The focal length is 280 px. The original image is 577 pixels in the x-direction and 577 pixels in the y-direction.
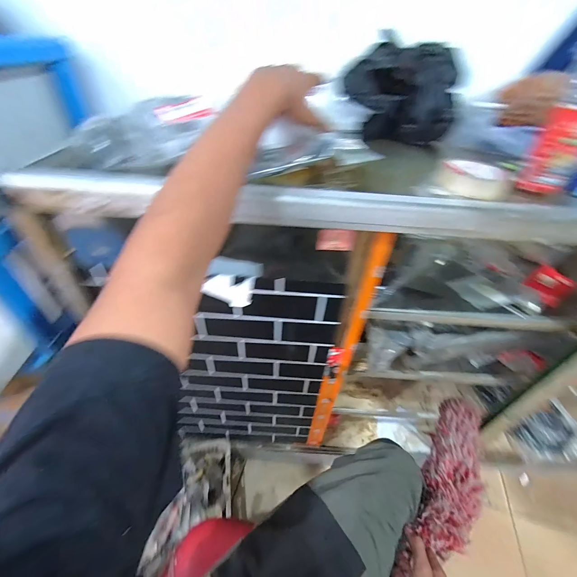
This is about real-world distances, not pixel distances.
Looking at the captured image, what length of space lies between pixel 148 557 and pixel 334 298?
80.1 centimetres

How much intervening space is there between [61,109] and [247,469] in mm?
1100

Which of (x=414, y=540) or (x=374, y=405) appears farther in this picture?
(x=374, y=405)

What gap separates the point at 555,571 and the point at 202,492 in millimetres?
1042

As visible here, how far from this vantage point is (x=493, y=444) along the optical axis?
97.2 cm

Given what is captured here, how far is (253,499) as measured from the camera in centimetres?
89.4

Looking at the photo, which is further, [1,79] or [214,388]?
[214,388]

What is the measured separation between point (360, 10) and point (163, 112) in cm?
107.9

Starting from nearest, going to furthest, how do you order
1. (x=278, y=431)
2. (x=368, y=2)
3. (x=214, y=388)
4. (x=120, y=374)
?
(x=120, y=374)
(x=214, y=388)
(x=278, y=431)
(x=368, y=2)

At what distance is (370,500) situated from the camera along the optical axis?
435 mm

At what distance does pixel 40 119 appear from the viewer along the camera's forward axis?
0.520 metres

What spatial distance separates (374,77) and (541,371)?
2.404 ft

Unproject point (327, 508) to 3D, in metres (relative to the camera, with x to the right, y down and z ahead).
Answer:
(0.061, 0.345, 0.433)

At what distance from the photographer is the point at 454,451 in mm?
524

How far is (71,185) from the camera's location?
1.152 feet

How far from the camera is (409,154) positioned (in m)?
0.564

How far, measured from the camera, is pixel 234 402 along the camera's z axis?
2.460 ft

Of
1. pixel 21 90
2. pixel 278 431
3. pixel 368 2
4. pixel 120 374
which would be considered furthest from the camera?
pixel 368 2

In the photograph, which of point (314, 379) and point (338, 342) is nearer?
point (338, 342)

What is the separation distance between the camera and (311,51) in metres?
0.945

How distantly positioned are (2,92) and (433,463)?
3.259 ft

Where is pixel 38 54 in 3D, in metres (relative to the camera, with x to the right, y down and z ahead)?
(-0.446, -0.417, 0.492)

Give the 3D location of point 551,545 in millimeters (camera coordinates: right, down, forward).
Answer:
(804, 785, 843)
